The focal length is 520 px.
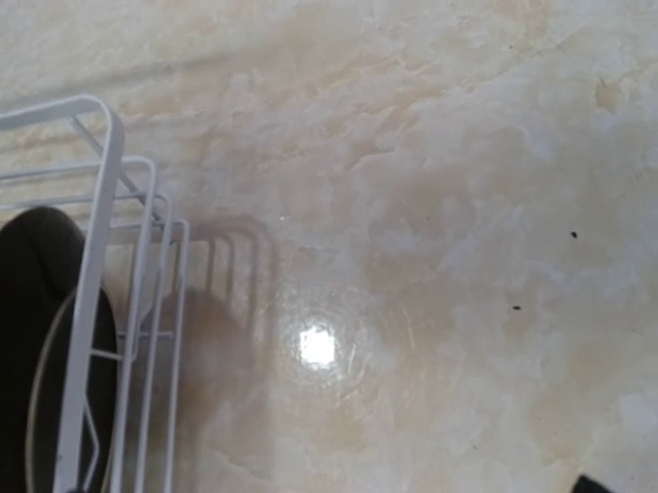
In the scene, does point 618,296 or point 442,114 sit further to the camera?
point 442,114

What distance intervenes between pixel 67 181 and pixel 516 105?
11.33 inches

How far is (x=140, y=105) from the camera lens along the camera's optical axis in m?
0.337

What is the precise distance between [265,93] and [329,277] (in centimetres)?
12.5

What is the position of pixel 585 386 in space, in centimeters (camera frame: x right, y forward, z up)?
(12.1, 22.3, -6.5)

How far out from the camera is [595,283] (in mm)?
236

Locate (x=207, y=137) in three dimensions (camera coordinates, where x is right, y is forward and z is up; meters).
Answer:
(-0.072, 0.315, 0.068)

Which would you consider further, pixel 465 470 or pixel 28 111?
pixel 465 470

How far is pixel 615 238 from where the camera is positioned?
240 mm

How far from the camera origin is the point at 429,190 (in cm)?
27.0

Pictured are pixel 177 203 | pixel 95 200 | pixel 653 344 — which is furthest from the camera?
pixel 177 203

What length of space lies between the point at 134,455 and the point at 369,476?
0.127 meters

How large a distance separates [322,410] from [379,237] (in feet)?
0.300

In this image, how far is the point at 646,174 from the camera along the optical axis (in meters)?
0.245

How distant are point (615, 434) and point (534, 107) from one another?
0.173 meters

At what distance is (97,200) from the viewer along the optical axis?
6.87 inches

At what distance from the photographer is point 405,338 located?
25.0cm

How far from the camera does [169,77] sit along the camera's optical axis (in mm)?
338

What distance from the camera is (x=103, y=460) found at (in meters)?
0.205

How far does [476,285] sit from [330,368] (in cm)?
8.2

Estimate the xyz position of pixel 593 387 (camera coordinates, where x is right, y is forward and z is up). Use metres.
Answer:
(0.125, 0.222, -0.065)

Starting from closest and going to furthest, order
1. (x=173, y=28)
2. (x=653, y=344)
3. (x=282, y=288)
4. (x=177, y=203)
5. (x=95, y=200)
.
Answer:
(x=95, y=200) < (x=653, y=344) < (x=282, y=288) < (x=177, y=203) < (x=173, y=28)

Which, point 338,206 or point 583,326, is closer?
point 583,326
